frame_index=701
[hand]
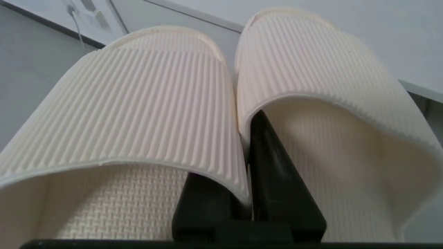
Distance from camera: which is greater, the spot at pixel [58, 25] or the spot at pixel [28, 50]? spot at pixel [28, 50]
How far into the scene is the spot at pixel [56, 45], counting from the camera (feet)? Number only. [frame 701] 4.7
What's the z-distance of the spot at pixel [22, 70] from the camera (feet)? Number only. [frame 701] 4.7
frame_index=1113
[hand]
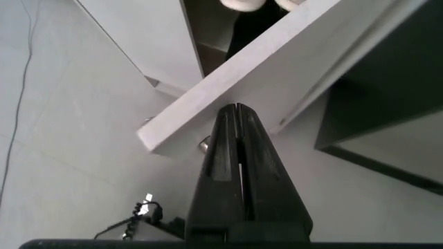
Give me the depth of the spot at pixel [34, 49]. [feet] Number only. 3.8
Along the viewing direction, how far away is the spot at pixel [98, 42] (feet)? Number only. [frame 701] 3.6
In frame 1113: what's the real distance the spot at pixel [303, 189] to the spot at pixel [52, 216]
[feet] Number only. 3.7
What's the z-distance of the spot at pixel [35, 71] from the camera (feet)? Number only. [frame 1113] 3.7
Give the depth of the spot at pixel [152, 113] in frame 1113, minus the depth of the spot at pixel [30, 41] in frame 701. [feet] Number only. -1.4
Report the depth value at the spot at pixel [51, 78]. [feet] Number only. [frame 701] 4.5
